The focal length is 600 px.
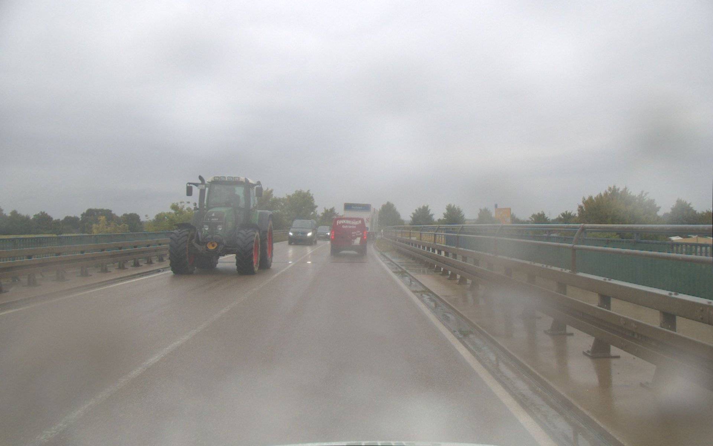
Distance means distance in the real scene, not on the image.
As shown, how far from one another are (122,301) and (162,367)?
563 centimetres

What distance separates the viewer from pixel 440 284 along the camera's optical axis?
14.3 meters

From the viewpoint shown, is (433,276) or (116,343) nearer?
(116,343)

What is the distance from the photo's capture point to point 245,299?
452 inches

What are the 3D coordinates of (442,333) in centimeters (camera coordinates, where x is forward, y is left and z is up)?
(819, -109, -148)

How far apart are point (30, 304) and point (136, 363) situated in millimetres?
5706

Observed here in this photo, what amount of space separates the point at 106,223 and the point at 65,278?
59.9ft

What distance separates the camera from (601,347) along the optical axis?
6544mm

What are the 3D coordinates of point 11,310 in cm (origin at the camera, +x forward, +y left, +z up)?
(1008, 590, -146)

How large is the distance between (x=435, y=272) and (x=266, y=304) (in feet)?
25.1

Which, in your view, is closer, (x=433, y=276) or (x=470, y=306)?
(x=470, y=306)

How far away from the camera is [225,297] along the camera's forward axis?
1202 cm

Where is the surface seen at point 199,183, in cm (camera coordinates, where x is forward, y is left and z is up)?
(2029, 550, 115)

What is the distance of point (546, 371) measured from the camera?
19.7 feet

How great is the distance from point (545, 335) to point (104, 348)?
544 cm

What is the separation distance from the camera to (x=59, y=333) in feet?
26.4

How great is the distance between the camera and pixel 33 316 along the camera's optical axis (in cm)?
953

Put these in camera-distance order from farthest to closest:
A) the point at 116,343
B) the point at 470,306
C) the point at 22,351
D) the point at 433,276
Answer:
the point at 433,276, the point at 470,306, the point at 116,343, the point at 22,351

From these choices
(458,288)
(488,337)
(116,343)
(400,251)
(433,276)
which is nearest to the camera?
(116,343)

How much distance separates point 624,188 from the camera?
71604mm

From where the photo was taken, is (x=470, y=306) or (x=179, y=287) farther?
(x=179, y=287)

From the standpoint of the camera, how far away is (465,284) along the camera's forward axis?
13.8m

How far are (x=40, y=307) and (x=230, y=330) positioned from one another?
4.04 m
